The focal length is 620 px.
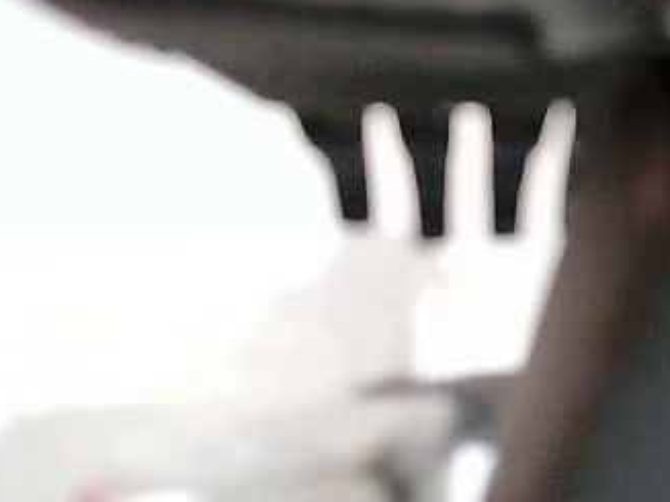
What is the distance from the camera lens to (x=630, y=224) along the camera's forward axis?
0.051m

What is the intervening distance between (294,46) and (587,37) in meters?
0.027

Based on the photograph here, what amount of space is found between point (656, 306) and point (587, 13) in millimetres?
25

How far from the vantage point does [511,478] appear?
2.73 inches

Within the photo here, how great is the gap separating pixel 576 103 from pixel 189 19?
40mm

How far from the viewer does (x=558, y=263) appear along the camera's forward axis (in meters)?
0.064

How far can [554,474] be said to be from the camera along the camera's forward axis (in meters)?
0.059

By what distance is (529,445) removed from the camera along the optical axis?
0.064 meters

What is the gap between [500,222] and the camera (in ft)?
0.565

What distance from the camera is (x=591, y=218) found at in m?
0.059

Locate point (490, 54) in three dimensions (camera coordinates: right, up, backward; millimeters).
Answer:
(15, 19, -58)

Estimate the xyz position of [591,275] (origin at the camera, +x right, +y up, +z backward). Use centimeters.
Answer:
(2.4, -0.2, -5.6)

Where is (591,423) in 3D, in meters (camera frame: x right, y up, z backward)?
(0.023, -0.016, -0.053)

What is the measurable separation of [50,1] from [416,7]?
1.22 inches

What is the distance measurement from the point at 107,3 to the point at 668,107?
49 mm

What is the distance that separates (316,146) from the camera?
0.444 feet

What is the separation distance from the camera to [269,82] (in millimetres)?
73
